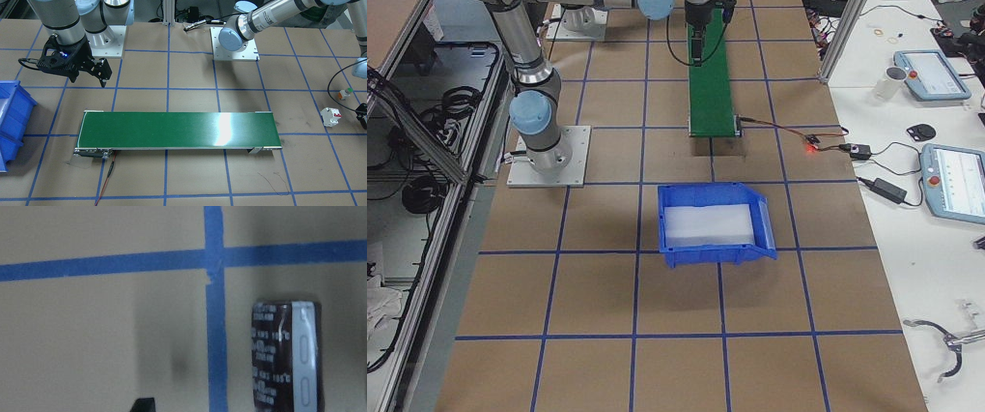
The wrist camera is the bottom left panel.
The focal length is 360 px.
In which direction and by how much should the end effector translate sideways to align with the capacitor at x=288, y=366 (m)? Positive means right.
0.008
